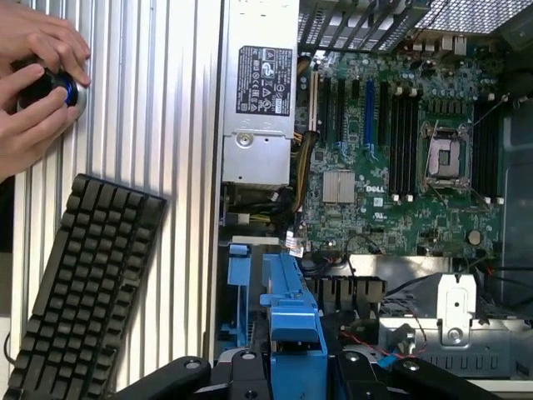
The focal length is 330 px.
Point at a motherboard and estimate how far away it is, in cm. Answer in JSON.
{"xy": [408, 124], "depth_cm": 46.8}
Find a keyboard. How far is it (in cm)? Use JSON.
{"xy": [77, 327], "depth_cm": 42.9}
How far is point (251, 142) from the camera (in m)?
0.308
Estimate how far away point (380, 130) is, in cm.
46.3
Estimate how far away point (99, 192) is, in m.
0.434
